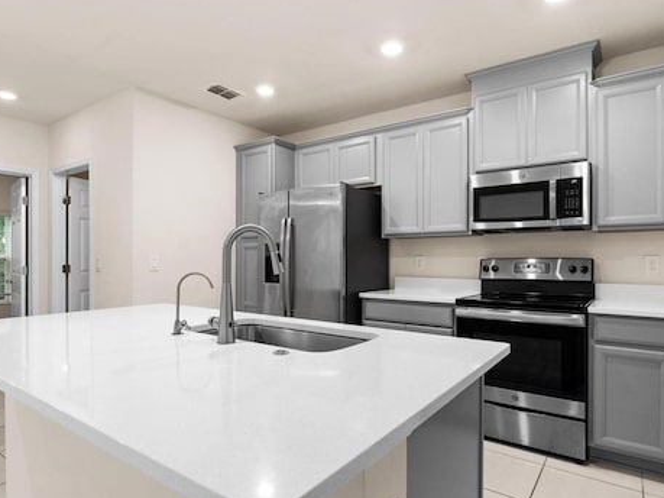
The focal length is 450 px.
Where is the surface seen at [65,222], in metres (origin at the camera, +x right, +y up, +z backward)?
(-2.73, 0.27, -4.59)

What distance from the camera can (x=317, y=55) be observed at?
3087 mm

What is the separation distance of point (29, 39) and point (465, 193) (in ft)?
10.1

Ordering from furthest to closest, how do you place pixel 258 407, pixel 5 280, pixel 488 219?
pixel 5 280, pixel 488 219, pixel 258 407

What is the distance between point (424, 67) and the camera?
10.6ft

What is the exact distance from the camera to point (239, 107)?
4092 millimetres

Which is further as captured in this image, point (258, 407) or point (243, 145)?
point (243, 145)

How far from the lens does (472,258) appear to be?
140 inches

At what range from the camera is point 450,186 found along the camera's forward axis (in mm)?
3407

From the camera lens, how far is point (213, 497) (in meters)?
0.54

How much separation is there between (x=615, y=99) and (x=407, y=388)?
2.67m

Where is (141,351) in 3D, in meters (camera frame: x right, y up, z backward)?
(-0.57, -0.31, -1.32)

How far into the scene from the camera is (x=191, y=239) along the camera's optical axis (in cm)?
399

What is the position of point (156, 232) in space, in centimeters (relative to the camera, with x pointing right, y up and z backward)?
(-145, 13, -371)

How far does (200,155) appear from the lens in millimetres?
4111

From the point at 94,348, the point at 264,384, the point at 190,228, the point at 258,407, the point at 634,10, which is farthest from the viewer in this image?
the point at 190,228

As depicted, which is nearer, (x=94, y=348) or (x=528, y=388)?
(x=94, y=348)

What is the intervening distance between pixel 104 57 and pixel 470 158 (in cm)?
265

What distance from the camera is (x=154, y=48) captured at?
2996 millimetres

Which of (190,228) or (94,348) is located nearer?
(94,348)

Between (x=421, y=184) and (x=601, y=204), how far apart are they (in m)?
1.23

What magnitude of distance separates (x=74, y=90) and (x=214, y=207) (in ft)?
4.77

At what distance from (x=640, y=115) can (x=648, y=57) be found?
1.79ft
